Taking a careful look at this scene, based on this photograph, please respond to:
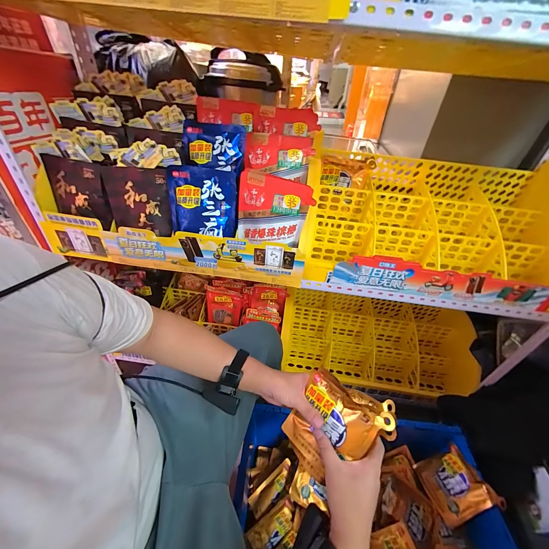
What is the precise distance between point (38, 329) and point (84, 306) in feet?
0.17

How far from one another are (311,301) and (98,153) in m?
0.84

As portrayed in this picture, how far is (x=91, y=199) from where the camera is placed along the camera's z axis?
1.800 feet

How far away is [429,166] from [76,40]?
96.8cm

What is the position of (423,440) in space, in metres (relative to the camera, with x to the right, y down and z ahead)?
(0.417, 0.464, 0.675)

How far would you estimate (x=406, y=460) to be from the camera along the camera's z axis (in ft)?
2.24

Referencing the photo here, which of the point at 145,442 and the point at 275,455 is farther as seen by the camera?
the point at 275,455

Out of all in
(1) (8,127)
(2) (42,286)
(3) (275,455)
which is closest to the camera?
(2) (42,286)

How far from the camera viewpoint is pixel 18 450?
0.19 metres

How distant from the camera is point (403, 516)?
53.6 cm

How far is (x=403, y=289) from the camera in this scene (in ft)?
1.87

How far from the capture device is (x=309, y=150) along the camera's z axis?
0.58 metres

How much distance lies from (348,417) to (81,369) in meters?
0.36

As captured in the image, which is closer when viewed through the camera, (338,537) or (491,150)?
(338,537)

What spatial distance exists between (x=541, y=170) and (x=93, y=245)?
117.6 centimetres

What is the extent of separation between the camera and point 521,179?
675 millimetres

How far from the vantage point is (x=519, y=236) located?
680 mm

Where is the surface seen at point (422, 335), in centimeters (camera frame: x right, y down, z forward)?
(56.1, 23.2, 91.6)

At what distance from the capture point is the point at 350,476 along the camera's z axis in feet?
1.15

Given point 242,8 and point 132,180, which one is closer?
point 242,8

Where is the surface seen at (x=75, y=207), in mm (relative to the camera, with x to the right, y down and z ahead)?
(-457, -155, 555)

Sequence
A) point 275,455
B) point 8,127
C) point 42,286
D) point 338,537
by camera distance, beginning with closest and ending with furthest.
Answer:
point 42,286, point 338,537, point 8,127, point 275,455
